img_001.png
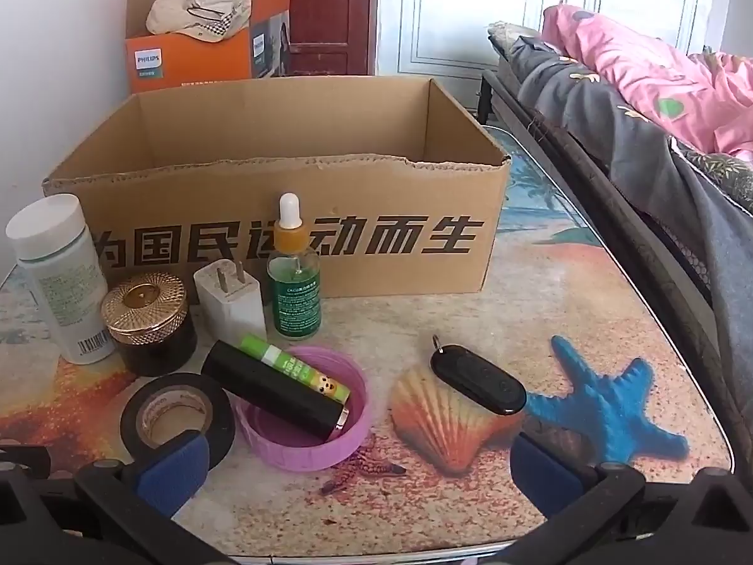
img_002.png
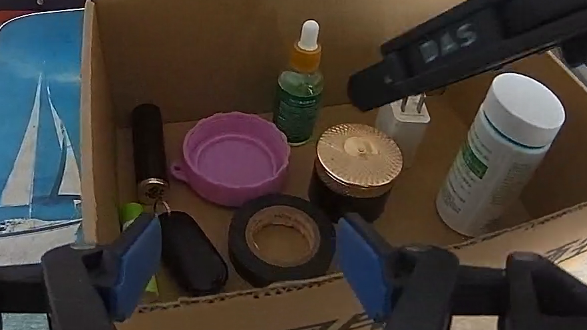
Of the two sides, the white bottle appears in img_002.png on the right.
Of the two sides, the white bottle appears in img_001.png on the left.
